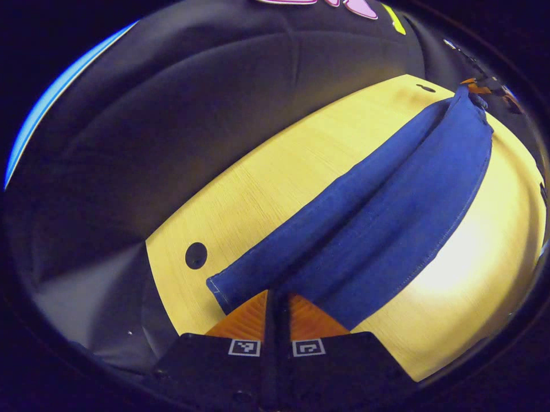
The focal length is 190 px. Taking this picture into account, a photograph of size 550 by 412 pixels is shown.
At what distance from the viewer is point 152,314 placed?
1.096 feet

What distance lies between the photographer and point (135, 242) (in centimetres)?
37.3

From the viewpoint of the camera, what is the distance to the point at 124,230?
0.31 meters

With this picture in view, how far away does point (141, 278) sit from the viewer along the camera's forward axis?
363 millimetres

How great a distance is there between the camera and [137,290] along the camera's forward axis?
0.34 meters

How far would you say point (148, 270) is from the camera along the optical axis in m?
0.38

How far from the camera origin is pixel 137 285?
1.145 feet
